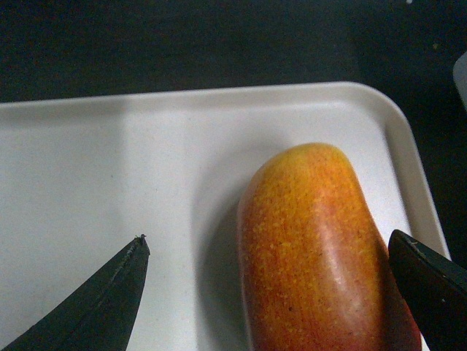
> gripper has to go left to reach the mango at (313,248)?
No.
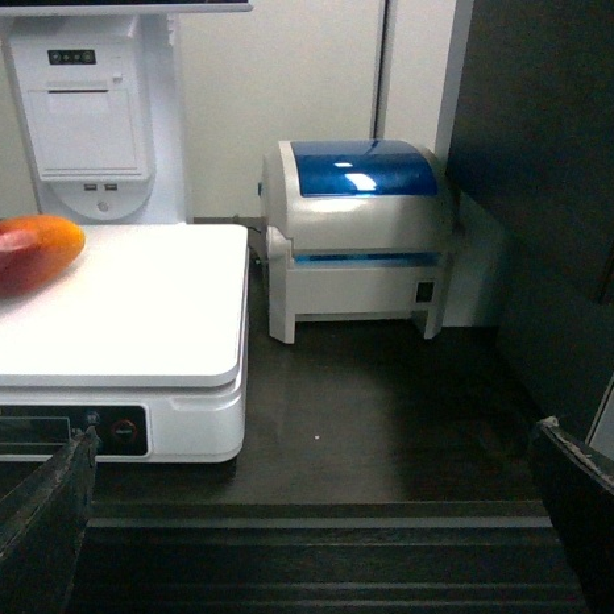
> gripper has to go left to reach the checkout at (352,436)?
No.
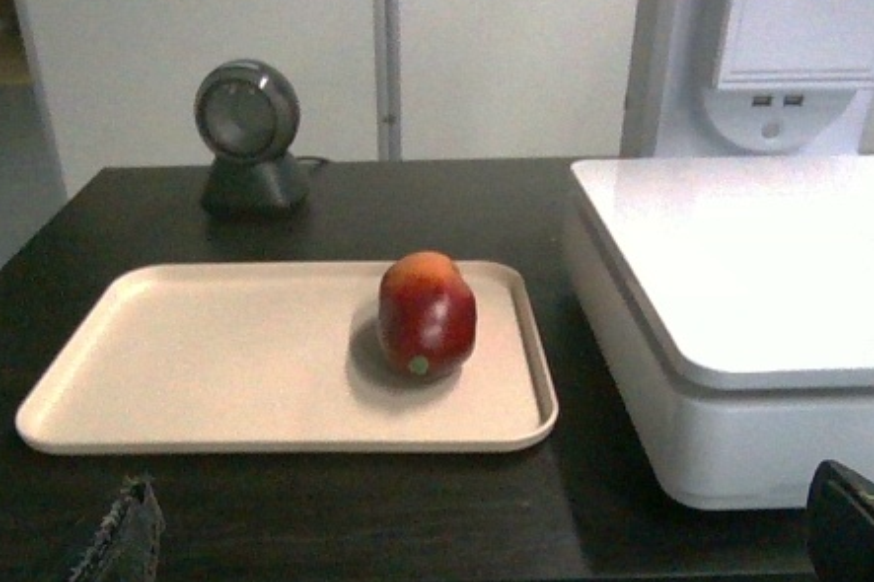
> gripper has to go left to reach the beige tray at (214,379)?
Yes.
